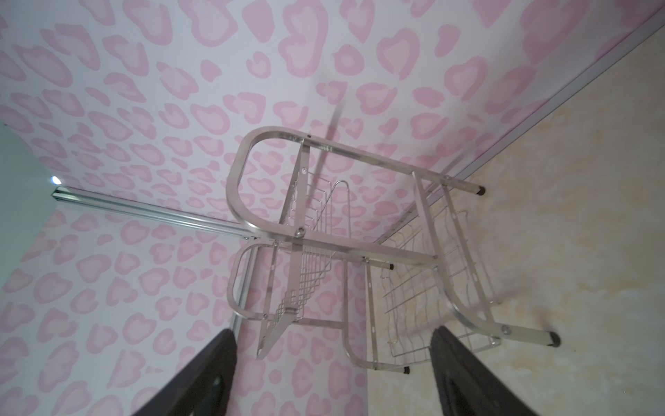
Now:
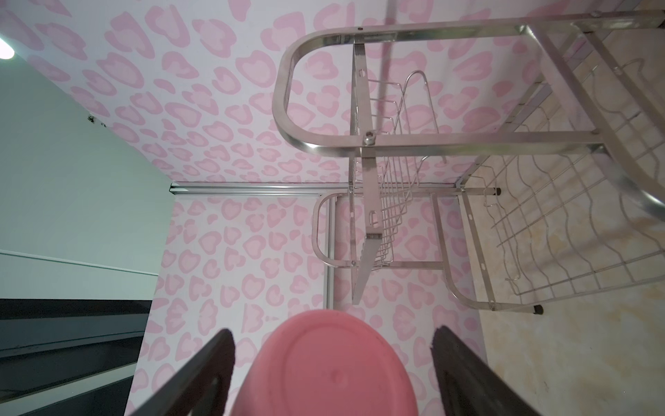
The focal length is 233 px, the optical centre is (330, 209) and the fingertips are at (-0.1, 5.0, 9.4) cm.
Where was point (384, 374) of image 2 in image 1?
out of view
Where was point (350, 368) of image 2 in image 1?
out of view
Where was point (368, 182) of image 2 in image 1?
[293, 264]
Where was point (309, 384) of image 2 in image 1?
out of view
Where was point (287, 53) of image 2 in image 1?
[248, 136]
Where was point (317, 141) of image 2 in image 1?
[258, 223]
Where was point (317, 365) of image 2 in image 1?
out of view
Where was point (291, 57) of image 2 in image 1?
[251, 141]
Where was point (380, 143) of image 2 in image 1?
[307, 237]
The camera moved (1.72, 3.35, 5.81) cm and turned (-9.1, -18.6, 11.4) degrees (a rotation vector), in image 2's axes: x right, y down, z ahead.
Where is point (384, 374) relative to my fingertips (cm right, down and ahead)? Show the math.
Same point in image 1: out of view, so can't triangulate
Depth ≈ 8.2 cm
Right of the camera ≈ 1.9 cm
Down from the camera ≈ 5.5 cm
Offset = (right, down, depth) - fingertips = (1.9, 5.5, 8.2) - (-0.1, 5.0, 9.4) = (2.0, 0.5, -1.2) cm
Between the fingers? maybe
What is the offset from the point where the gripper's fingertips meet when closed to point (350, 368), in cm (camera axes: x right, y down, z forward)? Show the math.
Same point in image 1: out of view, so can't triangulate
Depth ≈ 8.2 cm
Right of the camera ≈ 0.7 cm
Down from the camera ≈ 5.3 cm
Offset = (right, down, depth) - fingertips = (0.7, 5.3, 8.2) - (-0.1, 5.0, 9.4) = (0.8, 0.3, -1.2) cm
Between the fingers? yes
